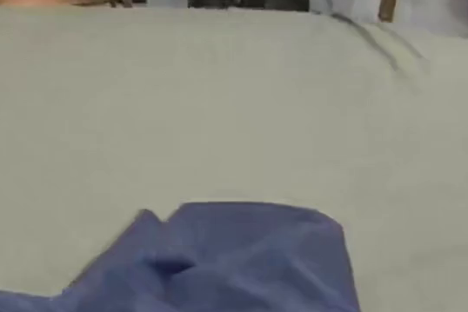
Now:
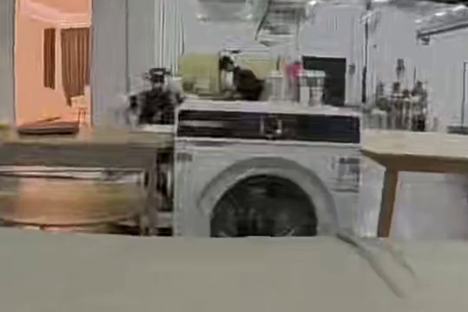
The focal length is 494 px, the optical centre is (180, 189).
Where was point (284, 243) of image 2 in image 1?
[270, 17]
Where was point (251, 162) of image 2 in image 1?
out of view
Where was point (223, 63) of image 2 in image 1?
out of view
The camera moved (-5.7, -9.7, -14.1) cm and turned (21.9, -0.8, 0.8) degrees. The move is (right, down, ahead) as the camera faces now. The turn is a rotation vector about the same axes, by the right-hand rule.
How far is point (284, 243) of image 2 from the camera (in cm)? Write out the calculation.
In image 1: (270, 17)
Lens distortion: too large to triangulate
Depth ~ 110.4 cm
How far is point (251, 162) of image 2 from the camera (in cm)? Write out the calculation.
In image 1: out of view, so can't triangulate
Depth ~ 152.6 cm
